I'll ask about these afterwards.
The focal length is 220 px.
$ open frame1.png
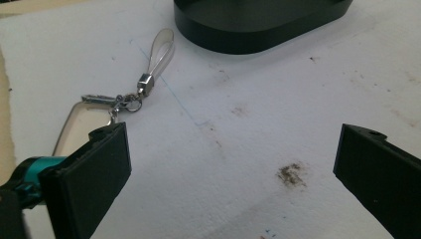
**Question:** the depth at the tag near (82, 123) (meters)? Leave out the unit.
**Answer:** 0.185

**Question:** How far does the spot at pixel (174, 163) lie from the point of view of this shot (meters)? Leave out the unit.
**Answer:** 0.173

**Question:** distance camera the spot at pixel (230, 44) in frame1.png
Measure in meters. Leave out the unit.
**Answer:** 0.243

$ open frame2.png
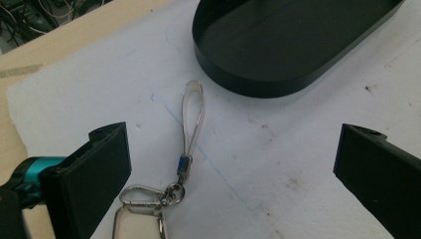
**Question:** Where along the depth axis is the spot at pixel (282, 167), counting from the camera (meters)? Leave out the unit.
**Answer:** 0.188

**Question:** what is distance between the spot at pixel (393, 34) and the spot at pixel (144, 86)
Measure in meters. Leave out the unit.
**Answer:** 0.289

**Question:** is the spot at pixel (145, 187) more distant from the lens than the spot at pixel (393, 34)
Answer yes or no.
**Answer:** No.

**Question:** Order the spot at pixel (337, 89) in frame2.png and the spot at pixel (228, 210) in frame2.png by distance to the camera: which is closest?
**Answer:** spot at pixel (228, 210) in frame2.png

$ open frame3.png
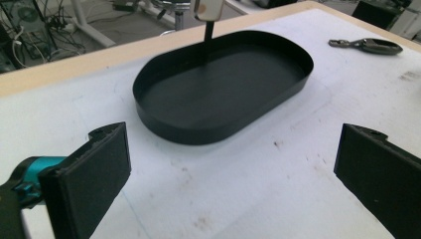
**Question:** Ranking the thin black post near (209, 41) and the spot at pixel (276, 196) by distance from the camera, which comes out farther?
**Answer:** thin black post near (209, 41)

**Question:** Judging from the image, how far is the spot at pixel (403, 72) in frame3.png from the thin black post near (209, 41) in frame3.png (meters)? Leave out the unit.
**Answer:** 0.393

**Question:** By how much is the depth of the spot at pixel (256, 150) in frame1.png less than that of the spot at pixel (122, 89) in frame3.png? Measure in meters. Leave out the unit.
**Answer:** 0.113

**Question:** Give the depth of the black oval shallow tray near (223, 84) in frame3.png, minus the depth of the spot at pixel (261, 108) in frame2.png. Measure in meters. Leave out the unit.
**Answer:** 0.114

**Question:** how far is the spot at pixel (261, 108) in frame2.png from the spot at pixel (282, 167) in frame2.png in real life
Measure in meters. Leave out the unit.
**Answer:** 0.060

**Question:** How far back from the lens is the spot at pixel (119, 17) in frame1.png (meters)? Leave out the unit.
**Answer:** 0.284

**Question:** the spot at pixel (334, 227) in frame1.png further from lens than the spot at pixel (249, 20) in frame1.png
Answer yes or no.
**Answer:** No.

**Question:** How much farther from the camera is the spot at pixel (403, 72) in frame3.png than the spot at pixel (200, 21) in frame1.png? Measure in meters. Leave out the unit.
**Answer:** 0.133

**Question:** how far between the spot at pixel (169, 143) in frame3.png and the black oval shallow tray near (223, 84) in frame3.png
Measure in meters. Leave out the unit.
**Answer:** 0.134

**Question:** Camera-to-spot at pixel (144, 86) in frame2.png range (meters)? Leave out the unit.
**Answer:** 0.231

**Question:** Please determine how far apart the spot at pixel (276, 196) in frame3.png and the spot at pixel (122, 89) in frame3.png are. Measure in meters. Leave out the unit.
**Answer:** 0.238

